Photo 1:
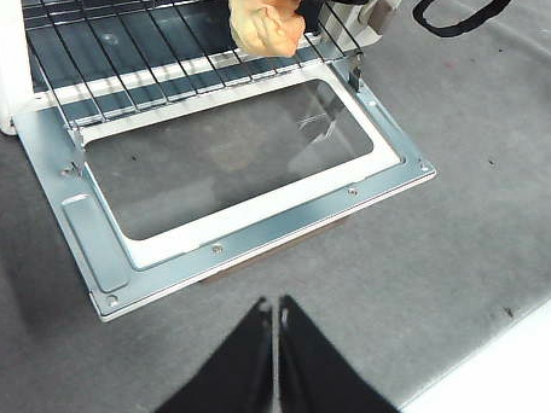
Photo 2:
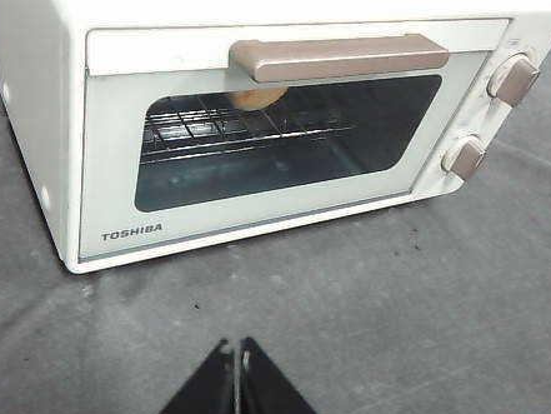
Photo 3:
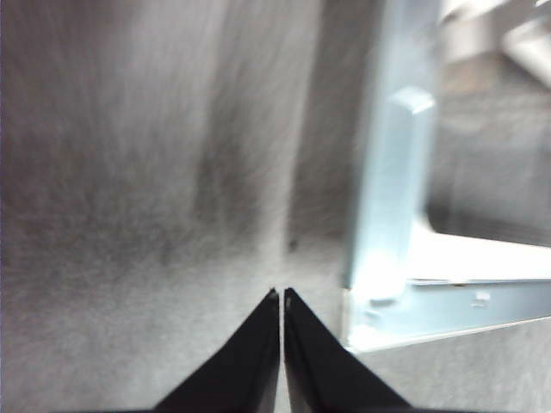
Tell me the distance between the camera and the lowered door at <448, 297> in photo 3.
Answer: It's 16 cm away.
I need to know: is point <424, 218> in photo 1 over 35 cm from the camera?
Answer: Yes.
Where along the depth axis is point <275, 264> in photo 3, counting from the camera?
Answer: 16 cm, roughly.
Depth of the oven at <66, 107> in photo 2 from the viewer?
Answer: I'd estimate 28 cm.
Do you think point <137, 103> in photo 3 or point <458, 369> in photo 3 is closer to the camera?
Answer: Going with point <137, 103> in photo 3.
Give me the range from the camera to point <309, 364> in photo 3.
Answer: It's roughly 8 cm from the lens.
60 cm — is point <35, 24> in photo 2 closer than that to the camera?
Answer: Yes.
